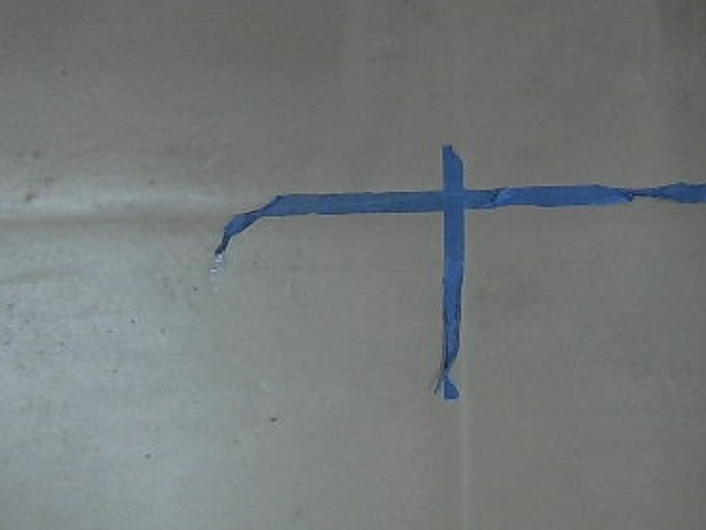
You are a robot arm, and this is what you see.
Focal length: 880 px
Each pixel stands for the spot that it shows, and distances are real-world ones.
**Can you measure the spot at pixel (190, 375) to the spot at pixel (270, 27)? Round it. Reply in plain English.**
Close to 7 in.

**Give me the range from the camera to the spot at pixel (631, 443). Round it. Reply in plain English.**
18 in, roughly.

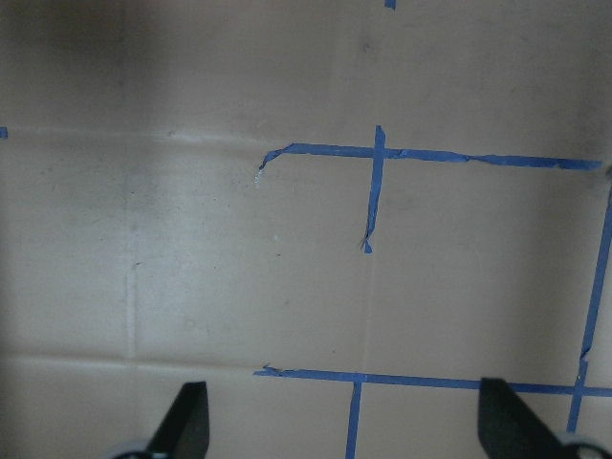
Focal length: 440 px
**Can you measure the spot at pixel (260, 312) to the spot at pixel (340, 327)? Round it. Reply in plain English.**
Close to 3 in.

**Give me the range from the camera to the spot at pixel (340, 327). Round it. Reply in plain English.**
19 in, roughly.

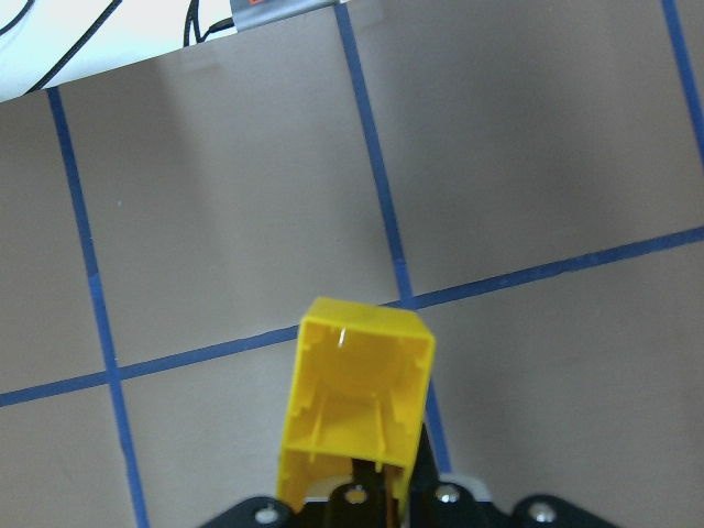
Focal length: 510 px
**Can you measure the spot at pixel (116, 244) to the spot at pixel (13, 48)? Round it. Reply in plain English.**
Close to 10 in.

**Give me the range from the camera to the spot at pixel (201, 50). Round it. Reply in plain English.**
16 in, roughly.

